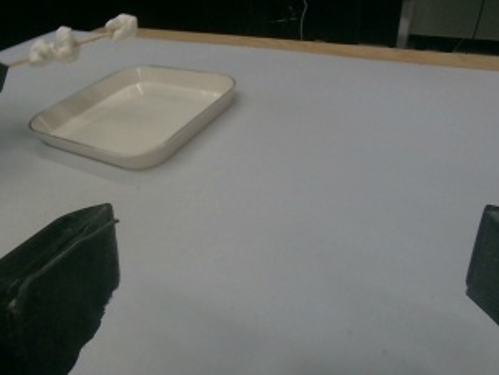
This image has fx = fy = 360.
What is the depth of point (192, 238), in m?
0.215
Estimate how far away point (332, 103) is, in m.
0.330
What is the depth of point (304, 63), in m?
0.410
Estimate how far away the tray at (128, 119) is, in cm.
33.5
